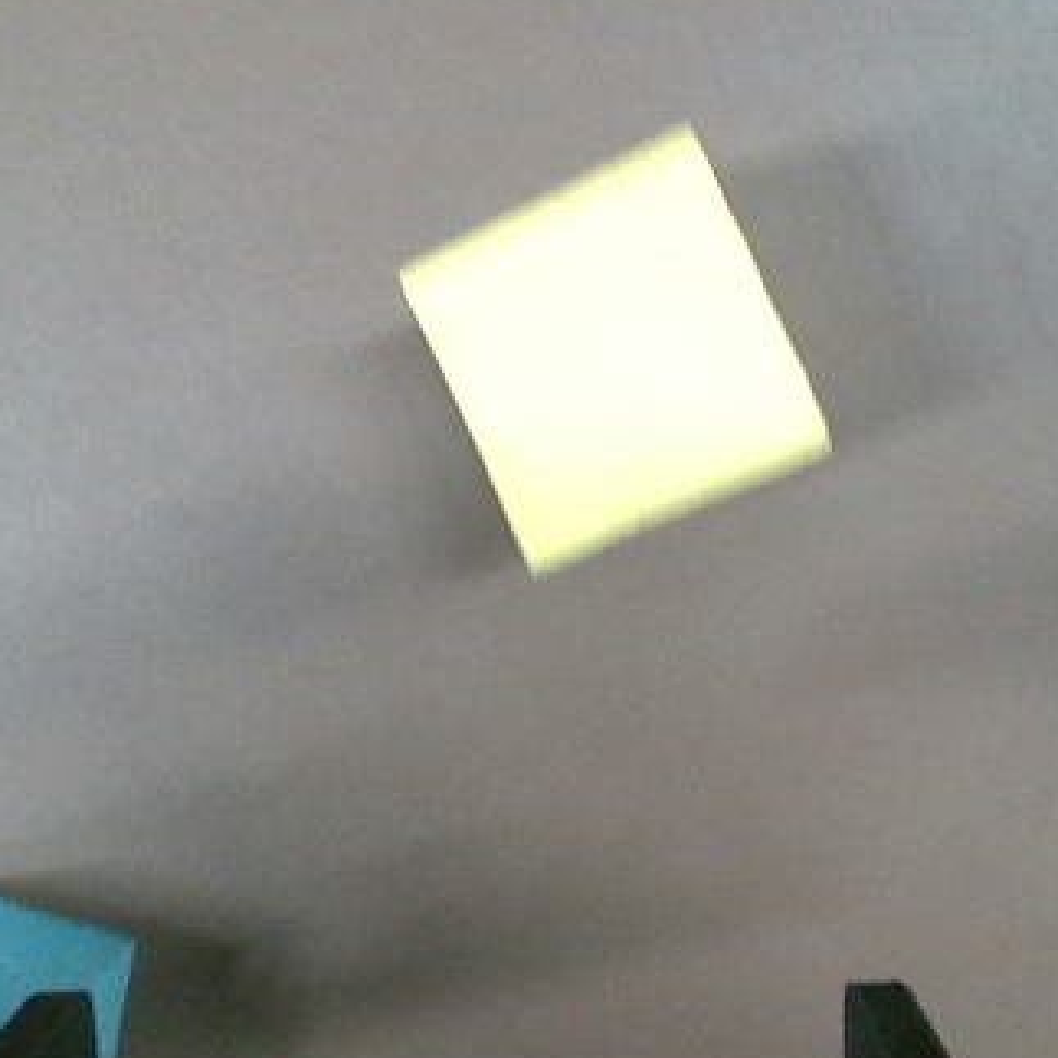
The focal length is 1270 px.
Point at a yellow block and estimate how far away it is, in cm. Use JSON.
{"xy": [610, 348], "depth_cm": 23.0}
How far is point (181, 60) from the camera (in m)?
0.295
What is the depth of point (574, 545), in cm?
23.8
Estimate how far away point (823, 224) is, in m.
0.281
